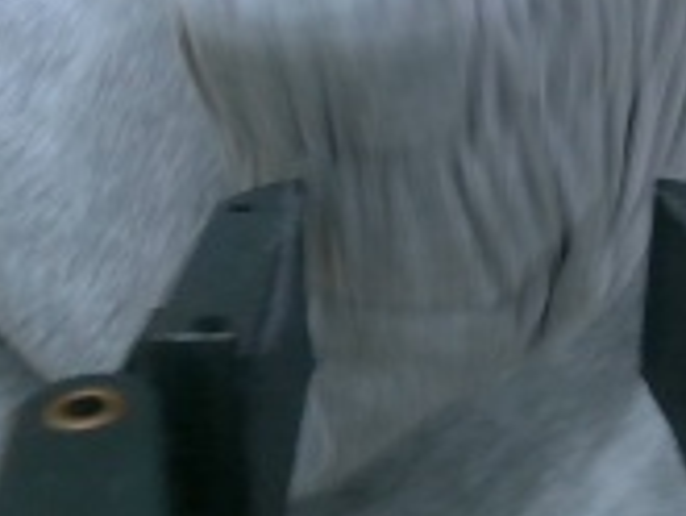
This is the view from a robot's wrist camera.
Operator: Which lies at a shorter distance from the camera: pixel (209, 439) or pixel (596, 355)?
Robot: Pixel (209, 439)
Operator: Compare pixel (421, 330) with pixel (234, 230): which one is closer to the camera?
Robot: Pixel (234, 230)
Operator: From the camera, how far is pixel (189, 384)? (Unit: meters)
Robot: 0.075 m
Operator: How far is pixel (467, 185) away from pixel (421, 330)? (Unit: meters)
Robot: 0.023 m
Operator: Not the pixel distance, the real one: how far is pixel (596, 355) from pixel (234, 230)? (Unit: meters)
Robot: 0.101 m
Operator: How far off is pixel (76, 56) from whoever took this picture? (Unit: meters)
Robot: 0.185 m
